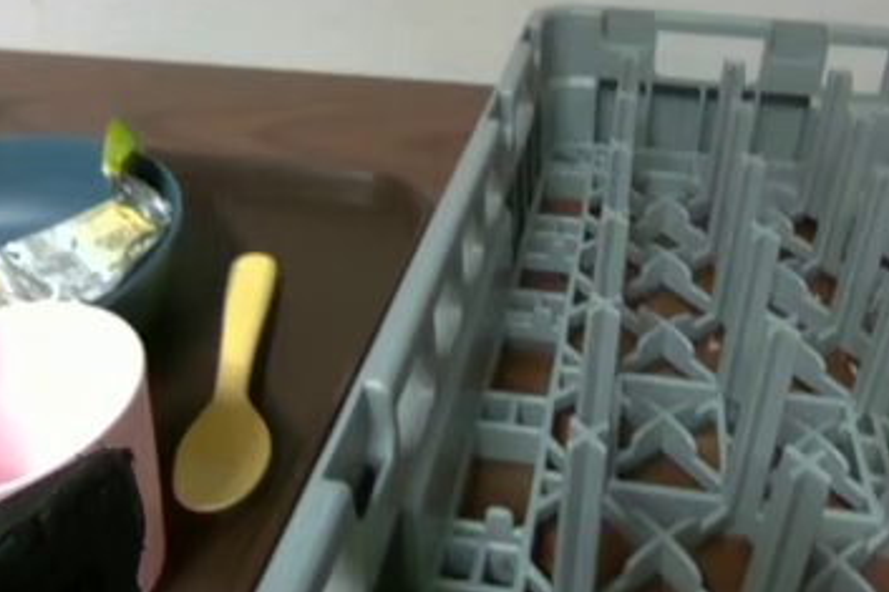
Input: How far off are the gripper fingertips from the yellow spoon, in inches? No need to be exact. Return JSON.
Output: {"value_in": 9}
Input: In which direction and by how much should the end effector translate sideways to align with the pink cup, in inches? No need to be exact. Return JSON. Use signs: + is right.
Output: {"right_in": -6}
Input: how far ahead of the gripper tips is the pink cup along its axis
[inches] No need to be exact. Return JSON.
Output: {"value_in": 5}
